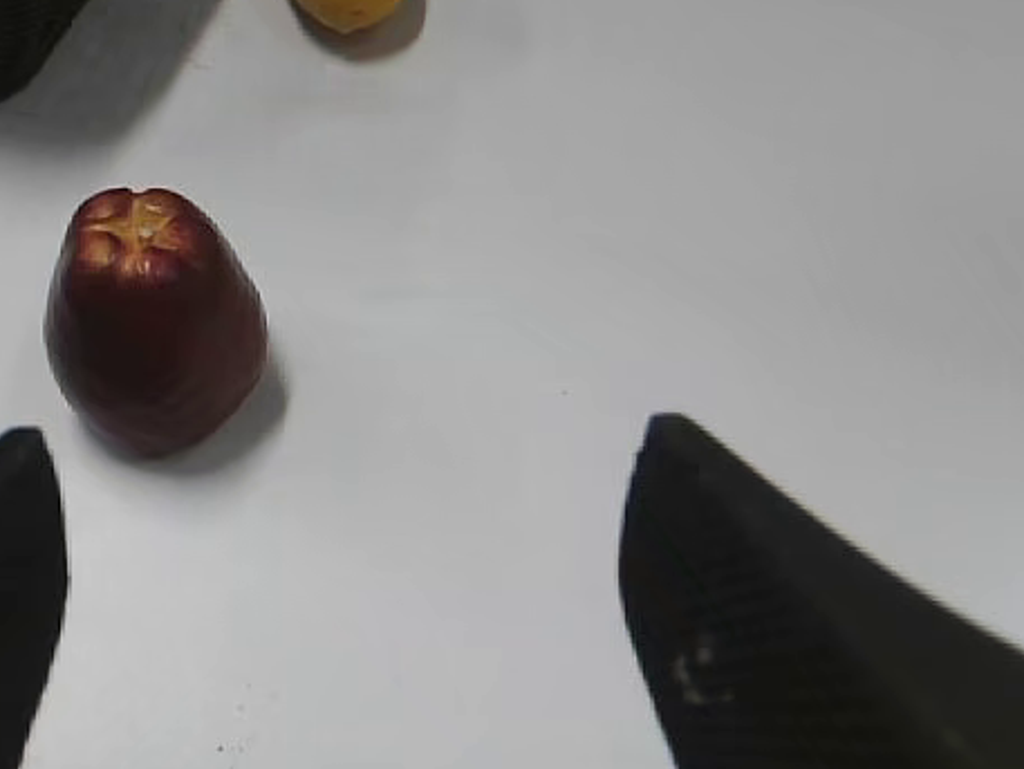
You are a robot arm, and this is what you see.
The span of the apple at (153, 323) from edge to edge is seven centimetres.
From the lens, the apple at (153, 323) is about thirty-three centimetres away.
